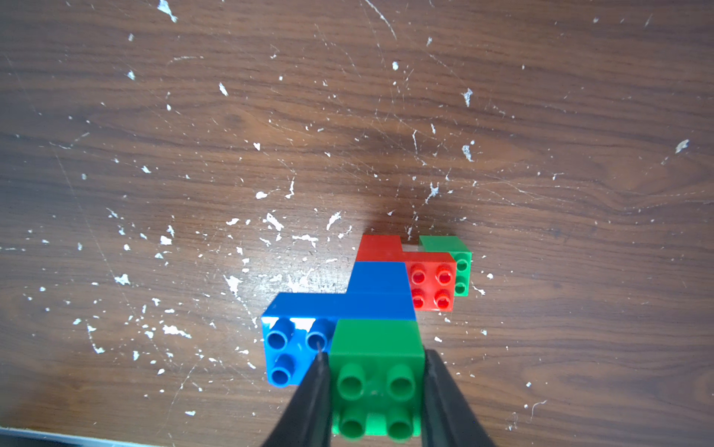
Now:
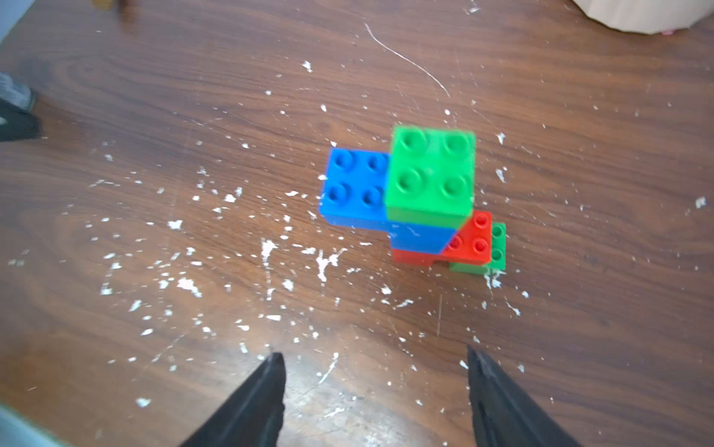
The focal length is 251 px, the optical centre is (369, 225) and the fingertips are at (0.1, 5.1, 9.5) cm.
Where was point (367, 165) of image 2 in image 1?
[307, 345]
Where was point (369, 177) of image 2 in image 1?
[311, 356]
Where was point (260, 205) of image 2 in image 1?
[203, 241]
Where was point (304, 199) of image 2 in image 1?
[249, 226]
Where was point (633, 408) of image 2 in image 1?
[568, 339]
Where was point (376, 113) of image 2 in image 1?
[298, 85]
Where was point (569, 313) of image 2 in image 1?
[528, 284]
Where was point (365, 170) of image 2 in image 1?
[305, 350]
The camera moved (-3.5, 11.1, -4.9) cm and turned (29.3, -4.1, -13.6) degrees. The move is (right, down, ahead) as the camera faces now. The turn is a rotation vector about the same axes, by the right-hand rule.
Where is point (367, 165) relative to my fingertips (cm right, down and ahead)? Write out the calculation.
Same point in image 1: (307, 345)
Lens distortion: small
With the camera's turn undone = (307, 345) rotated by (-29.3, 4.1, 13.6) degrees = (240, 540)
Disparity in y = 540 − 165 = 375 px
Pixels from centre = 540 − 225 = 315 px
Depth = (focal length × move down − pixels from centre × move ahead) / disparity = (251 × 11.1 − 315 × (-4.9)) / 375 = (2786.1 − (-1543.5)) / 375 = 4329.6 / 375 = 11.5 cm
Right of the camera ≈ -0.1 cm
Down from the camera ≈ -2.5 cm
Offset = (right, down, depth) − fingertips = (-0.1, -2.5, 11.5) − (0.1, 5.1, 9.5) = (-0.2, -7.6, 2.0) cm
Is that point where the fingertips would close? no
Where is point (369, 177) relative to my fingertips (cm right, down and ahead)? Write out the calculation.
Same point in image 1: (311, 356)
Lens distortion: small
With the camera's turn undone = (311, 356) rotated by (-29.3, 4.1, 13.6) degrees = (237, 567)
Disparity in y = 567 − 177 = 390 px
Pixels from centre = 567 − 225 = 342 px
Depth = (focal length × move down − pixels from centre × move ahead) / disparity = (251 × 11.1 − 342 × (-4.9)) / 390 = (2786.1 − (-1675.8)) / 390 = 4461.9 / 390 = 11.4 cm
Right of the camera = (x − centre x) × depth / focal length = (369 − 369) × 11.4 / 251 = 0.0 cm
Down from the camera = (y − centre y) × depth / focal length = (177 − 225) × 11.4 / 251 = -2.2 cm
Offset = (right, down, depth) − fingertips = (0.0, -2.2, 11.4) − (0.1, 5.1, 9.5) = (-0.1, -7.3, 1.9) cm
Is that point where the fingertips would close? no
